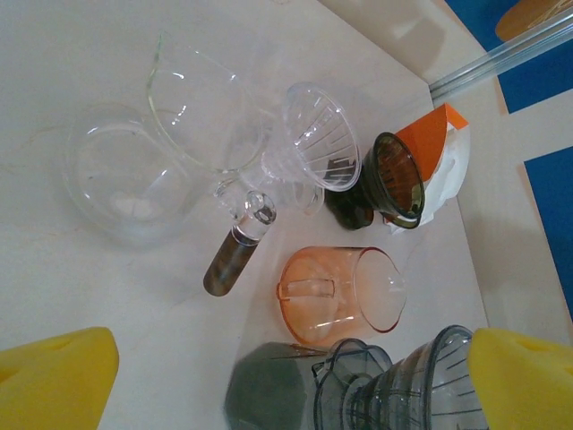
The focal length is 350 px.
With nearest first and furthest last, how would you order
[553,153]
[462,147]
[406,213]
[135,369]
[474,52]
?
[135,369] < [406,213] < [462,147] < [553,153] < [474,52]

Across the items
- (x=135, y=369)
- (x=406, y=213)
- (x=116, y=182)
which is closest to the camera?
(x=135, y=369)

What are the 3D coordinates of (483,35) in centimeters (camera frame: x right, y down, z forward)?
(39.6, -36.0, 69.9)

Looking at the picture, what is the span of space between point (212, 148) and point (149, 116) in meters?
0.063

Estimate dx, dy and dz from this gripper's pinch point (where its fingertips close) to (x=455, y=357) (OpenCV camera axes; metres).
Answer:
(0.093, 0.046, 0.103)

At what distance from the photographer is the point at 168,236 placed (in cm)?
27.8

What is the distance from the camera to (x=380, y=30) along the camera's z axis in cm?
65.6

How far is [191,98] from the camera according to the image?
0.330 meters

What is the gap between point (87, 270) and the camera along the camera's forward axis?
0.759ft

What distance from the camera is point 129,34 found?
302 millimetres

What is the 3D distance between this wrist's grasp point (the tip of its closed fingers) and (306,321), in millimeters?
230

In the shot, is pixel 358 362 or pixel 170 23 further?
pixel 170 23

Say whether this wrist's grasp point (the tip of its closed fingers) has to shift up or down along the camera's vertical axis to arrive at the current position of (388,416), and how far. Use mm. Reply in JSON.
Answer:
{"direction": "down", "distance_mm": 71}

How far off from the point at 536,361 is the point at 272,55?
1.425 feet

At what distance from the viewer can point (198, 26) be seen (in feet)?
1.184

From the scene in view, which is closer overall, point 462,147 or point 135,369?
point 135,369

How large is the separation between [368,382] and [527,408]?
7.29 inches

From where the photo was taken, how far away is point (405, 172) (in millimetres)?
445

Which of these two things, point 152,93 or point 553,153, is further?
point 553,153

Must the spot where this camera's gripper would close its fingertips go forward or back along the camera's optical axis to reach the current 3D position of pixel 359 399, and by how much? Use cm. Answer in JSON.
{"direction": "forward", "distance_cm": 12.7}

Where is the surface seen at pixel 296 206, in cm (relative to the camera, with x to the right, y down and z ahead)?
(1.1, -0.9, 38.8)

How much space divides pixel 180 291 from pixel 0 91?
0.178 meters

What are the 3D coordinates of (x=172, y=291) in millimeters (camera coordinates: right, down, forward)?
(-87, 59, 267)

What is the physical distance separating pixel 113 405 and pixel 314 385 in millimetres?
128

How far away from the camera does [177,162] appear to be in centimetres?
30.1

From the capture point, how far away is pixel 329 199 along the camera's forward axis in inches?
16.86

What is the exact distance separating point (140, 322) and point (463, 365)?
0.683 ft
